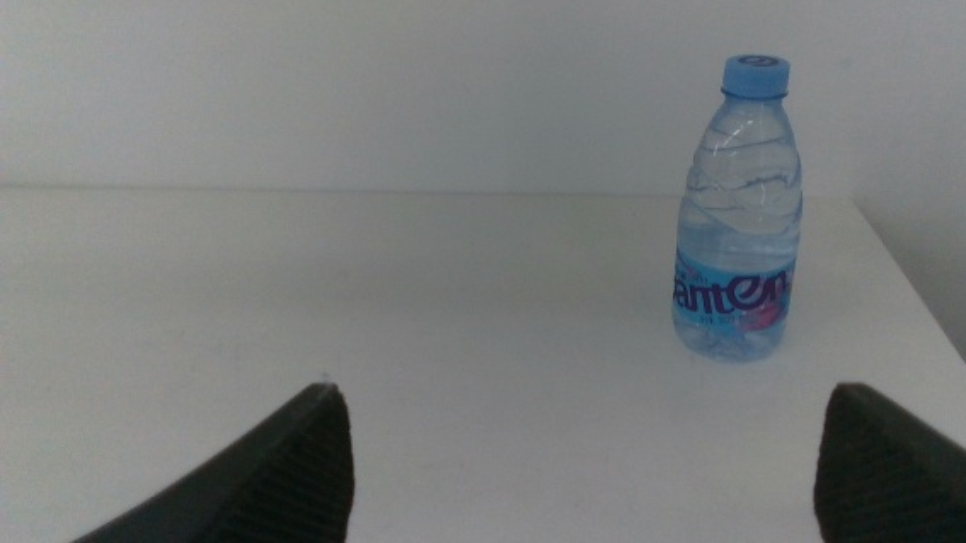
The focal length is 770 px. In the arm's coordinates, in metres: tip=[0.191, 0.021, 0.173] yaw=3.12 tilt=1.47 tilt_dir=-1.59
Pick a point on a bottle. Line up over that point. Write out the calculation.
Bottle: at (740, 213)
Going straight down, the gripper lands: below the picture
Gap right in the picture ≈ 0.096 m
Gap up in the picture ≈ 0.277 m
Picture right, in the arm's axes = (cos(yaw), sin(yaw)) = (cos(3.12), sin(3.12)) = (-1.000, 0.022)
Picture up, in the arm's axes = (-sin(yaw), cos(yaw)) = (-0.022, -1.000)
Move = gap right × picture right + gap up × picture up = 0.096 × (-1.000, 0.022) + 0.277 × (-0.022, -1.000) = (-0.102, -0.275) m
Goal = tip + move = (0.191, 0.021) + (-0.102, -0.275) = (0.089, -0.254) m
Distance to move = √((-0.102)² + (-0.275)²) = 0.293 m
Lined up already (within 0.02 m)? 0.293 ≥ 0.02, so no
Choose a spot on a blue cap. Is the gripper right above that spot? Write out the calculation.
Blue cap: at (755, 74)
Going straight down, the gripper lands: below the picture
Gap right in the picture ≈ 0.095 m
Gap up in the picture ≈ 0.284 m
Picture right, in the arm's axes = (cos(yaw), sin(yaw)) = (cos(3.12), sin(3.12)) = (-1.000, 0.022)
Picture up, in the arm's axes = (-sin(yaw), cos(yaw)) = (-0.022, -1.000)
Move = gap right × picture right + gap up × picture up = 0.095 × (-1.000, 0.022) + 0.284 × (-0.022, -1.000) = (-0.101, -0.282) m
Goal = tip + move = (0.191, 0.021) + (-0.101, -0.282) = (0.090, -0.261) m
Distance to move = √((-0.101)² + (-0.282)²) = 0.300 m
Lined up (within 0.02 m)? 0.300 ≥ 0.02, so no
